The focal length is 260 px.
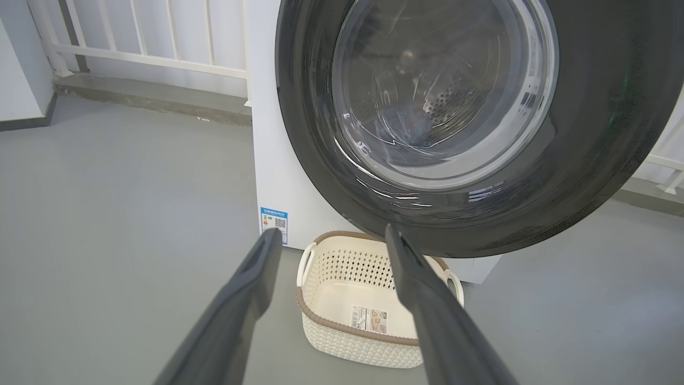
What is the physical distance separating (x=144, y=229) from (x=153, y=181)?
9.03 inches

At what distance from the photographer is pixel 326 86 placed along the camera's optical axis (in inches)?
17.03

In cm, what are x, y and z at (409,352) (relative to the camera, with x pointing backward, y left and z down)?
(-39.9, -10.7, 25.5)

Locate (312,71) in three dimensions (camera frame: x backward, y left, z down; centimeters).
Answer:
(-41.0, 4.3, -18.0)

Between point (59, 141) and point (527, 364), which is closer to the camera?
point (527, 364)

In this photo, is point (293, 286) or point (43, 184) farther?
point (43, 184)

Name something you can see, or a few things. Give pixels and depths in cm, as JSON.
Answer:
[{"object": "basket", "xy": [342, 331], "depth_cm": 38.4}]

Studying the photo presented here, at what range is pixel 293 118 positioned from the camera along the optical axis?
44.1 cm

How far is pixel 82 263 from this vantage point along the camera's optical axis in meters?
0.559

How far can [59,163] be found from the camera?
0.842m

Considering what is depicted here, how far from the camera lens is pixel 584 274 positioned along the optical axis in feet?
2.389

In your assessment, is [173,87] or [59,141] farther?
[173,87]

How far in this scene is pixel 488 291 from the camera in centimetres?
63.3

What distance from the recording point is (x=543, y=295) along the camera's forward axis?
64.3 cm

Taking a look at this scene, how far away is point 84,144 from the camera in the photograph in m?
0.972

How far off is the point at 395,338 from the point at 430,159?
0.298m

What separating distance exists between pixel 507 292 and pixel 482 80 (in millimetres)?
522

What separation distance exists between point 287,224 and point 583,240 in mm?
990
